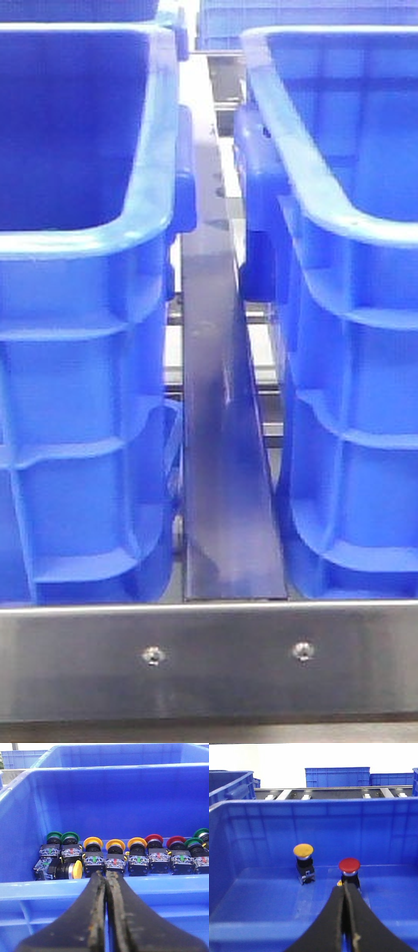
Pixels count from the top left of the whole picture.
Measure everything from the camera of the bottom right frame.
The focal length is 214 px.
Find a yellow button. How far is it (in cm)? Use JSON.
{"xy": [303, 851], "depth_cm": 41.5}
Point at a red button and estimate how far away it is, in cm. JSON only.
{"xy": [348, 865], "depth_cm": 37.4}
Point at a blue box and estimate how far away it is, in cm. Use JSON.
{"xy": [333, 808], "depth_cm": 42.7}
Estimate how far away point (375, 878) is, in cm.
45.5
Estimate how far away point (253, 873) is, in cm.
47.8
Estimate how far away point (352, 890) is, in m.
0.104
